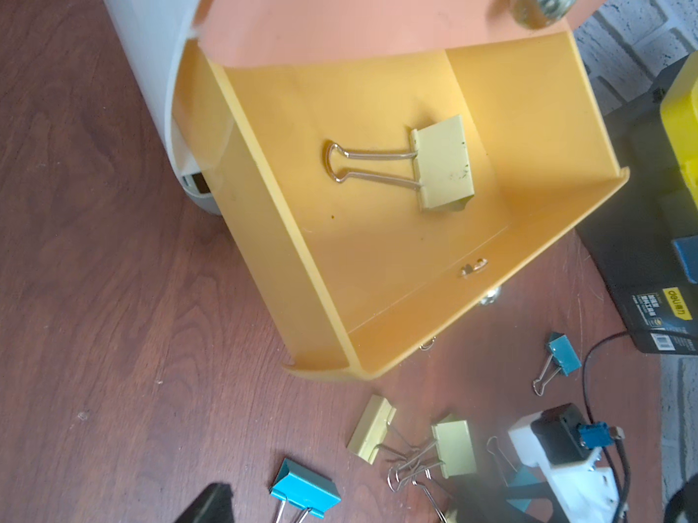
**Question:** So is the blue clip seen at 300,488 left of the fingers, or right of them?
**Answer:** left

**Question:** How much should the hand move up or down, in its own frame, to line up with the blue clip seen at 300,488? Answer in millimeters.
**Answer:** 147 millimeters down

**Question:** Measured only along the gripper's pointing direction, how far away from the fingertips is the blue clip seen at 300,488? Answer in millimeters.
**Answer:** 105 millimeters

